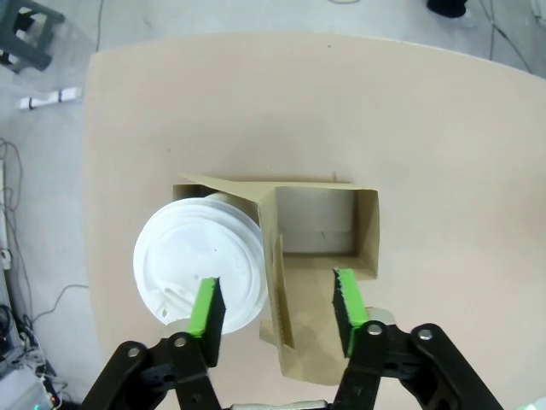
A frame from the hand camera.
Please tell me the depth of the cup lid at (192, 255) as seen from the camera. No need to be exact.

22 cm.

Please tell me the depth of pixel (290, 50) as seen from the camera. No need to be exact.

33 cm.

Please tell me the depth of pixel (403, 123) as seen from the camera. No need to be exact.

34 cm.

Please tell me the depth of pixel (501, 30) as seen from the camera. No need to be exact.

108 cm.

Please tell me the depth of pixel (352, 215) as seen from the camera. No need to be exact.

35 cm.

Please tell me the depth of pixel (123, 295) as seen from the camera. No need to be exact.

37 cm.

